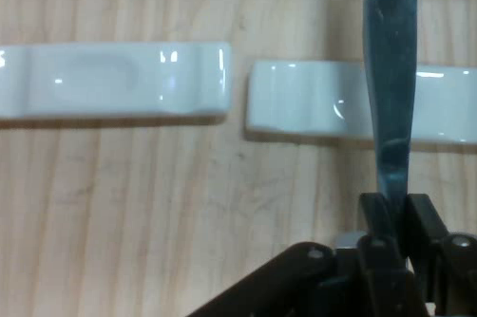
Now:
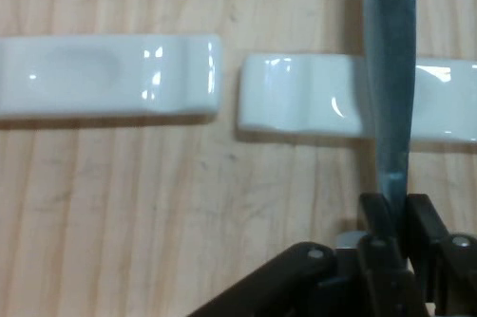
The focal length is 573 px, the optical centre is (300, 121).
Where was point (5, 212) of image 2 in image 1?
[32, 204]
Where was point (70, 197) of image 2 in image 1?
[92, 192]
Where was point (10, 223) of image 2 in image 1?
[37, 215]
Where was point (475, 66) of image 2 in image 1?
[466, 72]
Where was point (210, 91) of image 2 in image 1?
[221, 95]
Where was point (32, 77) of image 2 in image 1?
[58, 81]
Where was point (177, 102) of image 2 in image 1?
[190, 105]
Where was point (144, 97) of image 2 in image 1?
[161, 100]
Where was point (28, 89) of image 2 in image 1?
[54, 92]
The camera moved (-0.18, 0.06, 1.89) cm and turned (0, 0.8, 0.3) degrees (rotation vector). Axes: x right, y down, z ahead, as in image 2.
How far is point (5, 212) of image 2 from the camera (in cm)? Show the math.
In image 1: (32, 204)
Lens distortion: small
Corrected for the turn = (32, 204) rotated by (0, -0.8, -0.3) degrees = (23, 206)
Disparity in x = 23 - 5 = 18 px
Pixels from centre = 23 - 300 = -277 px
Depth = (focal length * move right - pixels from centre * move ahead) / disparity = (573 * (-0.18) - (-277) * 1.89) / 18 = (-103.14 - (-523.53)) / 18 = 420.39 / 18 = 23.4 cm
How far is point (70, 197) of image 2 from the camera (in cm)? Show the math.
In image 1: (92, 192)
Lens distortion: small
Corrected for the turn = (92, 192) rotated by (0, -0.8, -0.3) degrees = (83, 193)
Disparity in x = 83 - 70 = 13 px
Pixels from centre = 83 - 300 = -217 px
Depth = (focal length * move right - pixels from centre * move ahead) / disparity = (573 * (-0.18) - (-217) * 1.89) / 13 = (-103.14 - (-410.13)) / 13 = 306.99 / 13 = 23.6 cm
